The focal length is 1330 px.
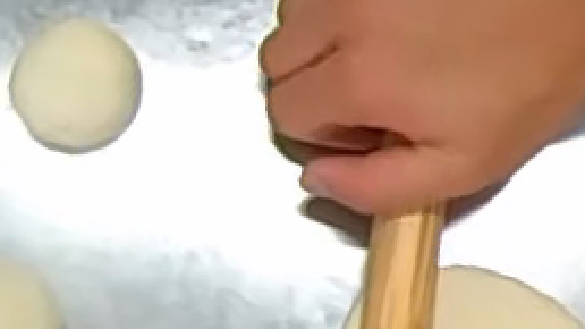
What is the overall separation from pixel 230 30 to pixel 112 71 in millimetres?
54

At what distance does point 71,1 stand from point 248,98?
0.083m

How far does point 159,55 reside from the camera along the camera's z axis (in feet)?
1.759

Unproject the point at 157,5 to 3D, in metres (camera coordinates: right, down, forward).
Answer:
(-0.055, -0.065, 0.542)

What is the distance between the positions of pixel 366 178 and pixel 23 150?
14.2 cm

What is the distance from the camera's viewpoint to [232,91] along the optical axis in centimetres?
53.5

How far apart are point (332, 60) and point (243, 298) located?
0.102 meters

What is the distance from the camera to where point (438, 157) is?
48.0cm

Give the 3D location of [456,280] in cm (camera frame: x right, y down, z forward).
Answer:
(6.5, 4.5, 52.4)

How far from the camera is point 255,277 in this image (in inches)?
20.50

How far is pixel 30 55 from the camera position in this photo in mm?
511

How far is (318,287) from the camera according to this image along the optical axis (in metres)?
0.519

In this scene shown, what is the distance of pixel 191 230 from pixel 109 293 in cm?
4.0

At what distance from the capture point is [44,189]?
524 millimetres

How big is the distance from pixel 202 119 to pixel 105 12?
0.199ft

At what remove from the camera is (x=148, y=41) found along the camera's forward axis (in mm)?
539

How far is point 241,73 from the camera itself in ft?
1.755

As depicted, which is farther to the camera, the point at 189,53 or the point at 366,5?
the point at 189,53

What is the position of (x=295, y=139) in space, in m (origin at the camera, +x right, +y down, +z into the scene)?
(0.001, -0.010, 0.508)
